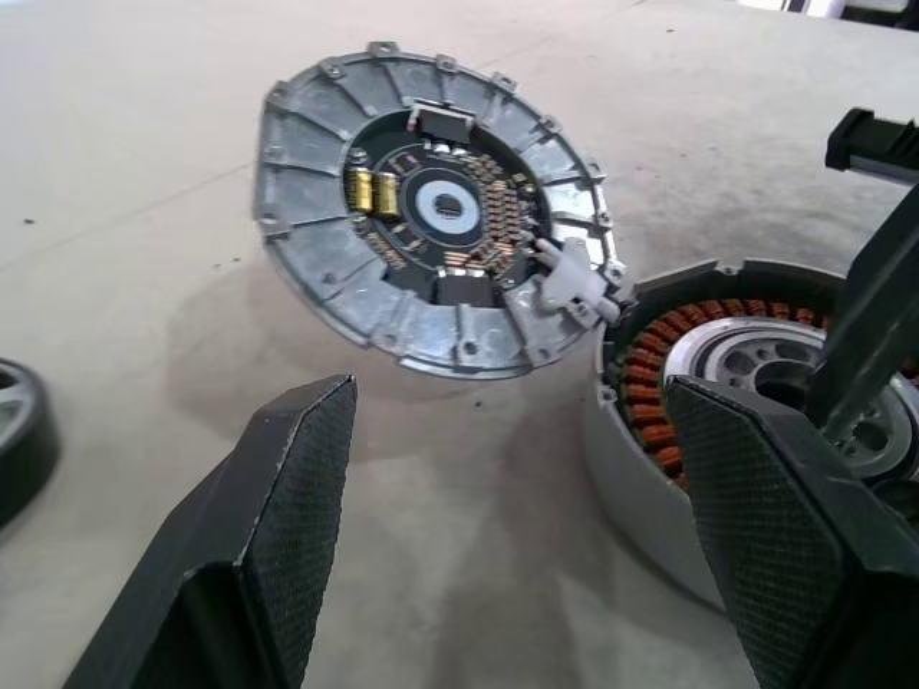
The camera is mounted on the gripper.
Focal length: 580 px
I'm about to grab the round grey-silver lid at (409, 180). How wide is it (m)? Something like 0.09 meters.
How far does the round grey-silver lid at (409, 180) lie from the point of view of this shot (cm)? Roughly 13 centimeters.
